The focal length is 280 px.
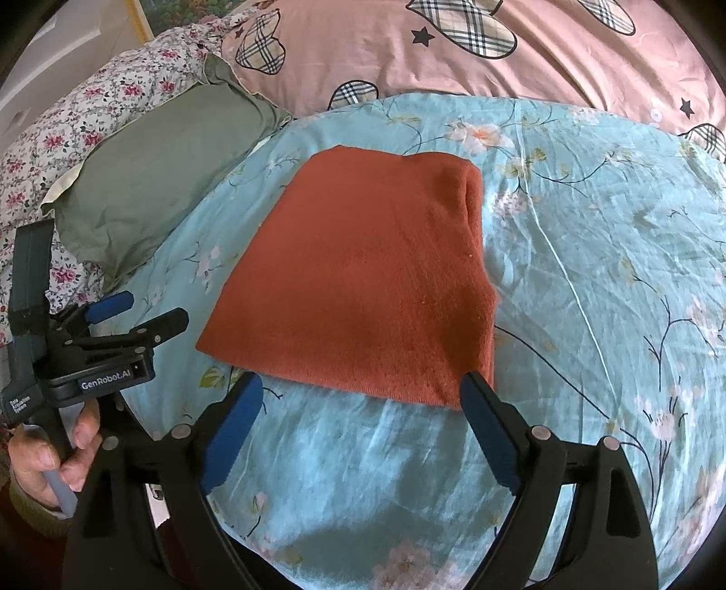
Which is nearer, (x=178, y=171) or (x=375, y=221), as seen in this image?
(x=375, y=221)

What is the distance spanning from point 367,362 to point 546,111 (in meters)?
0.507

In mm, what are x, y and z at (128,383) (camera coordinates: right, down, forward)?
(-134, 49, 114)

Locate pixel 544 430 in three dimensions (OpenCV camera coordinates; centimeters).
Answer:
(5.8, 4.1, 6.6)

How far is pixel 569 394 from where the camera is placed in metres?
0.126

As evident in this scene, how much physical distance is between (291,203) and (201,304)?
161 mm

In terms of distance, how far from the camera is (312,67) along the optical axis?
1.540ft

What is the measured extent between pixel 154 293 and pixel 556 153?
2.093 feet

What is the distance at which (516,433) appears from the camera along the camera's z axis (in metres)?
0.068

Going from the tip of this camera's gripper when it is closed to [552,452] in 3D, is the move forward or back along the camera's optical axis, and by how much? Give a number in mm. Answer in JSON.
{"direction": "back", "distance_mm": 73}

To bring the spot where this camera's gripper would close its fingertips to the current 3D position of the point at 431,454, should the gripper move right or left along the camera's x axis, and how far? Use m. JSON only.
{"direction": "right", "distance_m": 0.041}

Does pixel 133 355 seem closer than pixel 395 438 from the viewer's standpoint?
Yes

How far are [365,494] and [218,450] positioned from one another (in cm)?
11.4

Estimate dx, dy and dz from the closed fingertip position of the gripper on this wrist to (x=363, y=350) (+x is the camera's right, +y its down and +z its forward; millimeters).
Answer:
(1, -4, 46)

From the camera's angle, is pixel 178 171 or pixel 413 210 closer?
pixel 413 210

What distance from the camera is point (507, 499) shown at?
0.344 ft

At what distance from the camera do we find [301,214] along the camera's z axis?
27.2cm

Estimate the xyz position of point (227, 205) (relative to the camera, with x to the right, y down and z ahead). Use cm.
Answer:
(-24.9, -17.4, 46.0)

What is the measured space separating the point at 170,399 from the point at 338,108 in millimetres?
645

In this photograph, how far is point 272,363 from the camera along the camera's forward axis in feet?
0.634

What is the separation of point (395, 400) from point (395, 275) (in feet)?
0.288

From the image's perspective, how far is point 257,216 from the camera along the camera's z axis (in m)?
0.389

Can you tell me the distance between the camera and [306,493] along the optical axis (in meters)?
0.150

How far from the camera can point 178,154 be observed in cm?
44.3

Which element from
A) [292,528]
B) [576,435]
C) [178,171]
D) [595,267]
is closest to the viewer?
[576,435]

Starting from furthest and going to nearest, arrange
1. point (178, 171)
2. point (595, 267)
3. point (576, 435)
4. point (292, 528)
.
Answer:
point (178, 171) > point (595, 267) > point (292, 528) > point (576, 435)

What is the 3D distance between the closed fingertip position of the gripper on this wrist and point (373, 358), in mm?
41
